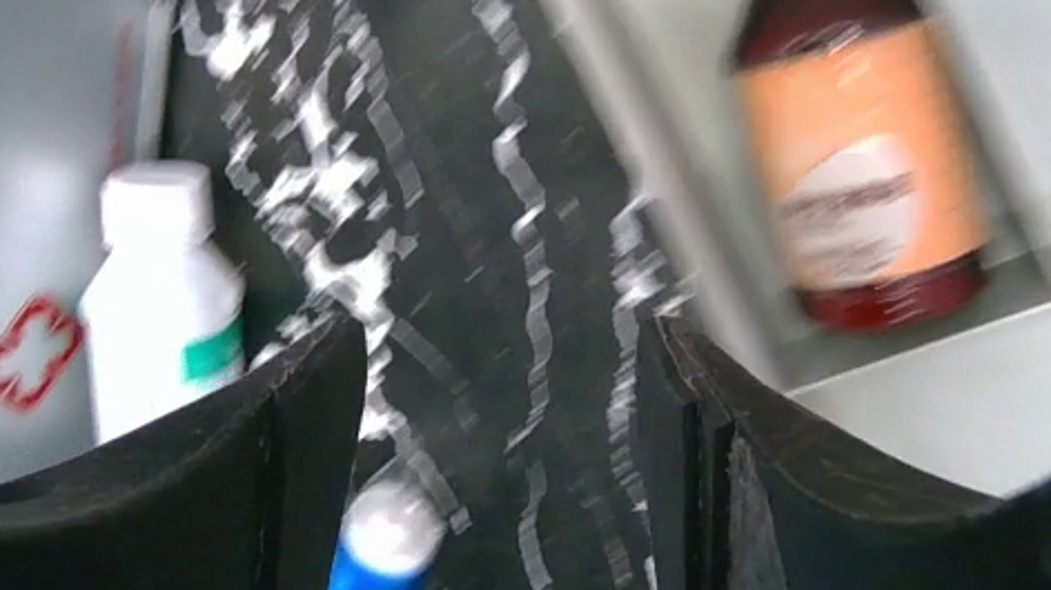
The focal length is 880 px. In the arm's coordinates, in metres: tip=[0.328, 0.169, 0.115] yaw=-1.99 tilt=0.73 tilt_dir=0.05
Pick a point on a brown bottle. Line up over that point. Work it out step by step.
Brown bottle: at (853, 130)
Going straight down, the gripper lands at: (646, 214)
Offset right in the picture ≈ 0.053 m
Offset up in the picture ≈ 0.031 m
Picture right, in the arm's axes = (cos(yaw), sin(yaw)) = (cos(-1.99), sin(-1.99)) = (-0.407, -0.913)
Picture up, in the arm's axes = (-sin(yaw), cos(yaw)) = (0.913, -0.407)
Move = offset right × picture right + offset up × picture up = 0.053 × (-0.407, -0.913) + 0.031 × (0.913, -0.407) = (0.007, -0.061) m
New position = tip + move = (0.328, 0.169) + (0.007, -0.061) = (0.335, 0.108) m
Distance to move = √(0.007² + (-0.061)²) = 0.061 m
Lined up before the move (within 0.02 m)? 0.061 ≥ 0.02, so no
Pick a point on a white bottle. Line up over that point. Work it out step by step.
White bottle: at (161, 303)
Going straight down, the gripper lands at: (646, 214)
Offset right in the picture ≈ -0.137 m
Offset up in the picture ≈ -0.032 m
Picture right, in the arm's axes = (cos(yaw), sin(yaw)) = (cos(-1.99), sin(-1.99)) = (-0.407, -0.913)
Picture up, in the arm's axes = (-sin(yaw), cos(yaw)) = (0.913, -0.407)
Move = offset right × picture right + offset up × picture up = -0.137 × (-0.407, -0.913) + (-0.032) × (0.913, -0.407) = (0.027, 0.138) m
New position = tip + move = (0.328, 0.169) + (0.027, 0.138) = (0.355, 0.307) m
Distance to move = √(0.027² + 0.138²) = 0.141 m
Lined up before the move (within 0.02 m)? 0.141 ≥ 0.02, so no
